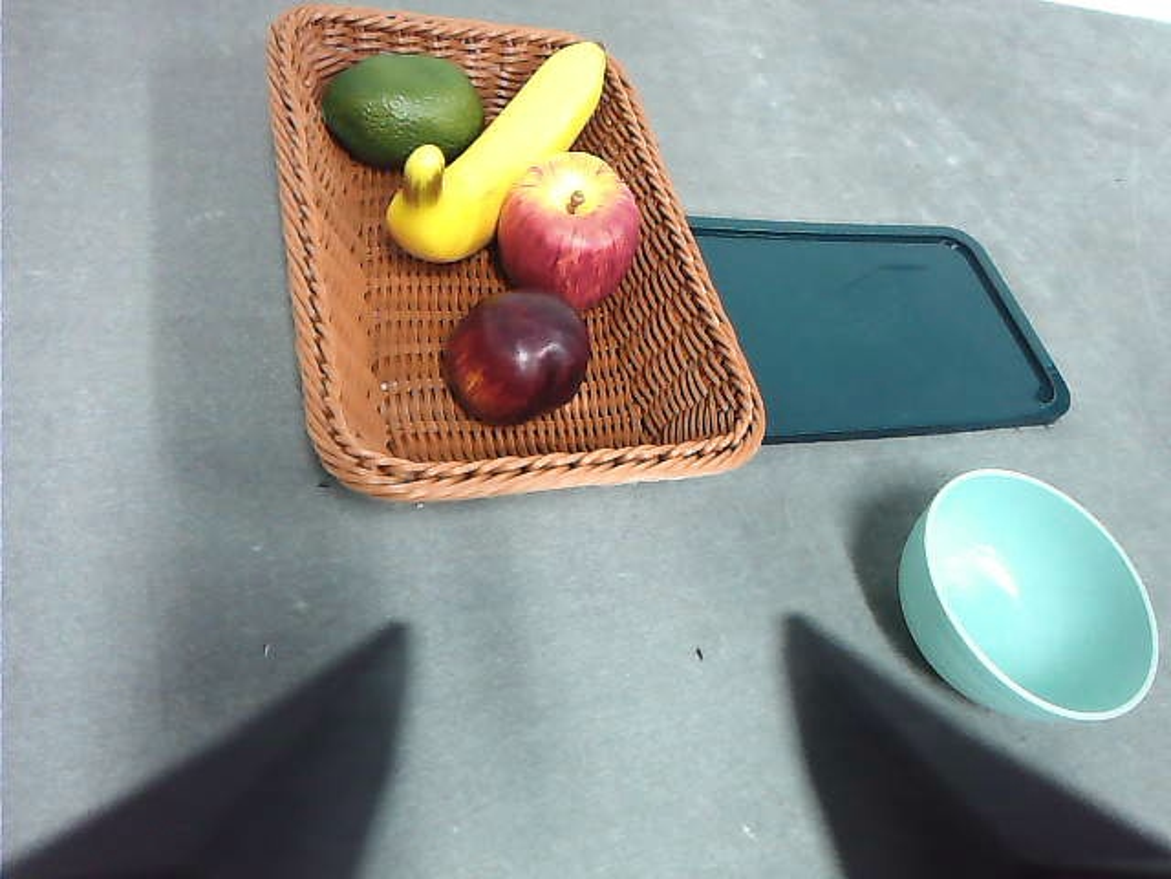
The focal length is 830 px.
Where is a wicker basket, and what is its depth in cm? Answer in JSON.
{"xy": [665, 407], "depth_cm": 41.1}
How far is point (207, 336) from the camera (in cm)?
38.6
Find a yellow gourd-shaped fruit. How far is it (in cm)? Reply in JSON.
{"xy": [445, 209], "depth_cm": 37.3}
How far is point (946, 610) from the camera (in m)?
0.367
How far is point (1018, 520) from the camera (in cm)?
43.0
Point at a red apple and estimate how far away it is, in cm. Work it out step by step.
Pixel: (568, 233)
Edge pixels: (505, 200), (634, 251)
Span in the image = √((634 − 505)² + (251 − 200)²) = 139 px
Actual span ≈ 6.6 cm
Depth = focal length × actual span ÷ span in the image = 830 × 6.6 ÷ 139 = 39.4 cm
